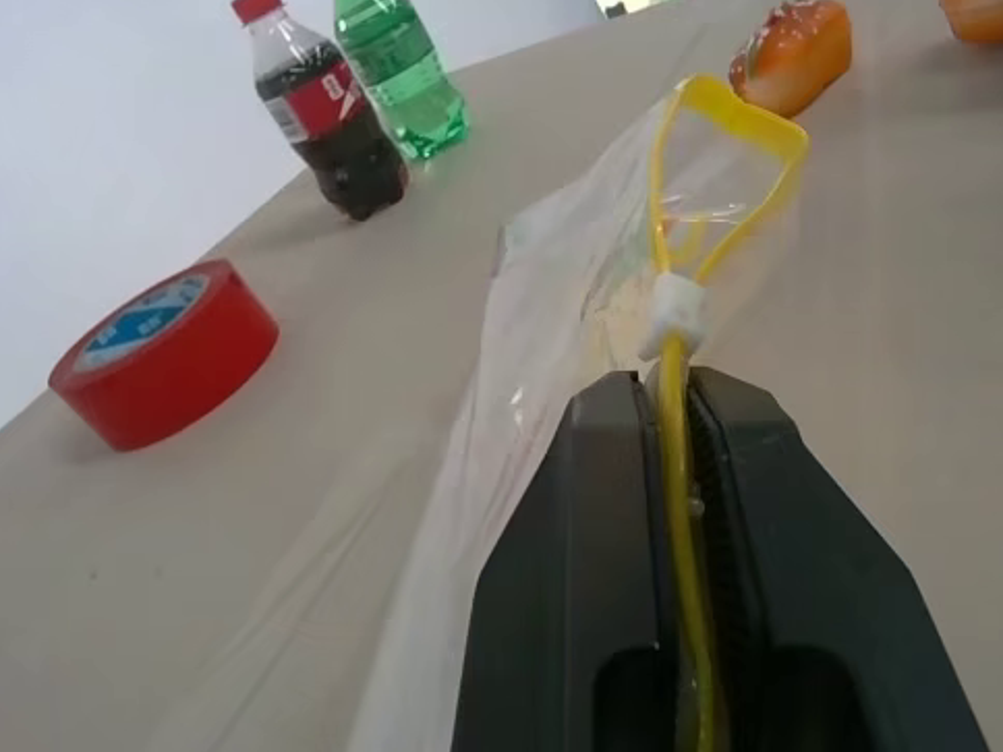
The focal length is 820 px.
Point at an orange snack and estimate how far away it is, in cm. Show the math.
Location: (798, 52)
Opposite edges: (766, 25), (826, 85)
Size in pixels = √((826 - 766)² + (85 - 25)²) = 85 px
Physical size ≈ 4.1 cm
Distance = focal length × physical size / size in pixels = 820 × 4.1 / 85 = 39.6 cm
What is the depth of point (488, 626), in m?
0.06
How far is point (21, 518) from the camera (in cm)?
41.2
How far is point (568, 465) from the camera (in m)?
0.07
